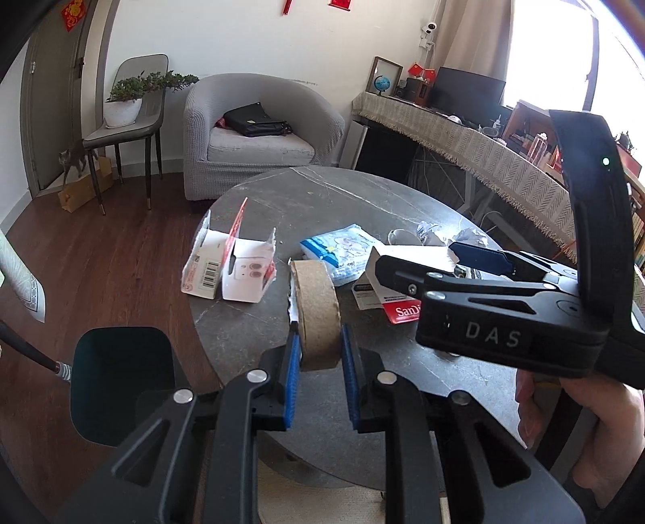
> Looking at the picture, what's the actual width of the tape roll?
About 21 millimetres.
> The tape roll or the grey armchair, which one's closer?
The tape roll.
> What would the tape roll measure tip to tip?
About 61 millimetres.
